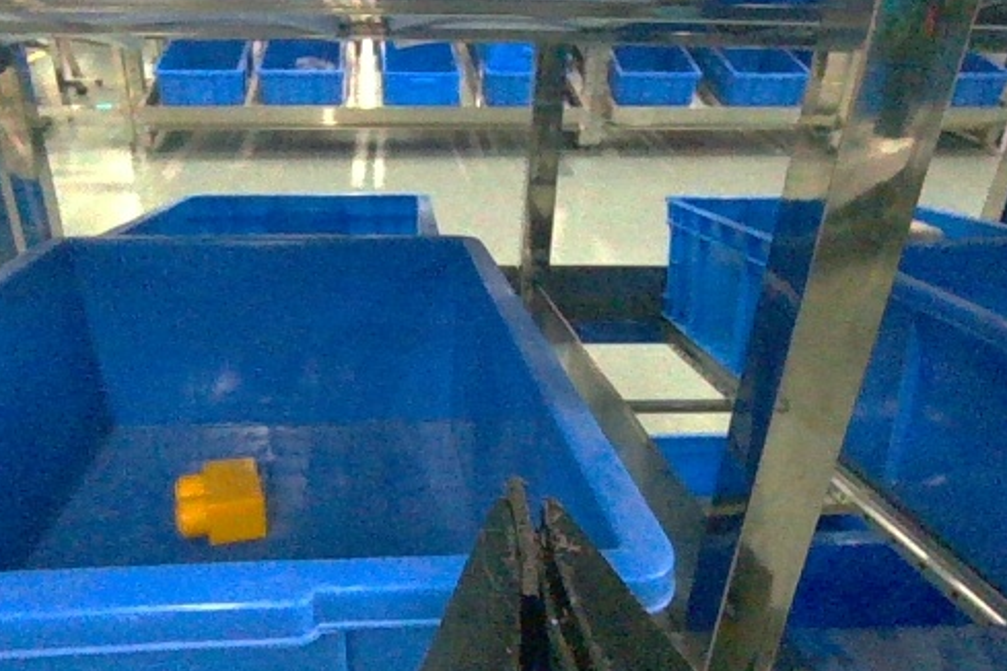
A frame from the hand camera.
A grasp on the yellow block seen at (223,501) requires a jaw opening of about 60mm.
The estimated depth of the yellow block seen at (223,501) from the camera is 557mm.
